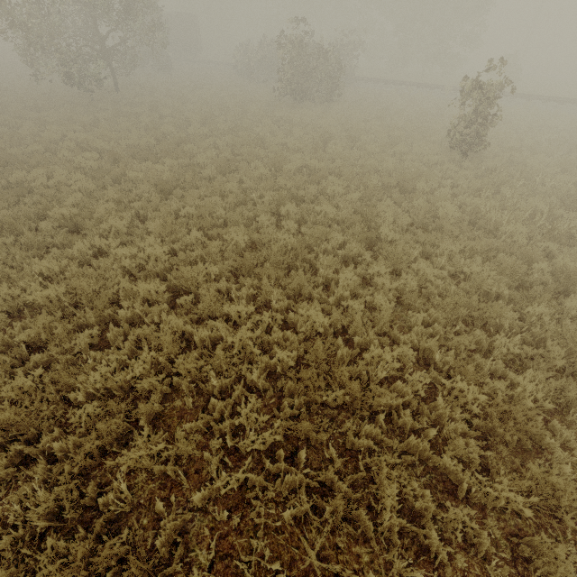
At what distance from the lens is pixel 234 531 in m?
3.38

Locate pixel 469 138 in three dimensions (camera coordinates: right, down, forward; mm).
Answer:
(7396, -6142, 11805)

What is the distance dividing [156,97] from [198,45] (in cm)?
2744

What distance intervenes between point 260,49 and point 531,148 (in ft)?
81.8

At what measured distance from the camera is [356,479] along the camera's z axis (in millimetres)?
3707

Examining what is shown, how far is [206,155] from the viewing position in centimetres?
1194

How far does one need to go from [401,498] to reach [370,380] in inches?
63.4

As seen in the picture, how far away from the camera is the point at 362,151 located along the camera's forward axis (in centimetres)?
1273

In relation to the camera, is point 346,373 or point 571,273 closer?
point 346,373

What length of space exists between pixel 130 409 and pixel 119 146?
1229 cm

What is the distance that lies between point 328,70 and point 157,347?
22.1 meters

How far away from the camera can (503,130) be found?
1614cm

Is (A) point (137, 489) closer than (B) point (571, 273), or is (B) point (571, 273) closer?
(A) point (137, 489)

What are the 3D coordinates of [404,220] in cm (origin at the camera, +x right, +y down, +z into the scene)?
(334, -196, 832)

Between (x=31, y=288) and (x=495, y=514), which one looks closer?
(x=495, y=514)

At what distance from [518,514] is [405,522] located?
1.62 metres

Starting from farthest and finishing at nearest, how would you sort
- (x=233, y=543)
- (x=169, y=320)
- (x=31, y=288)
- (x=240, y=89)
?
1. (x=240, y=89)
2. (x=31, y=288)
3. (x=169, y=320)
4. (x=233, y=543)

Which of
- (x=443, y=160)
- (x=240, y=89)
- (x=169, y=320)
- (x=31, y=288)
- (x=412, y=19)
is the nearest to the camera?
(x=169, y=320)

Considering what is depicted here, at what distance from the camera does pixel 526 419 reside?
4137mm

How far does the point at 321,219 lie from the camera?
8344 millimetres

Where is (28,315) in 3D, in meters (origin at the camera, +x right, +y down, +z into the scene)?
(-5.05, 0.52, 5.61)

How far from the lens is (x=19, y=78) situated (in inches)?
1027

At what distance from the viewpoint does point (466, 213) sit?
8.95 metres
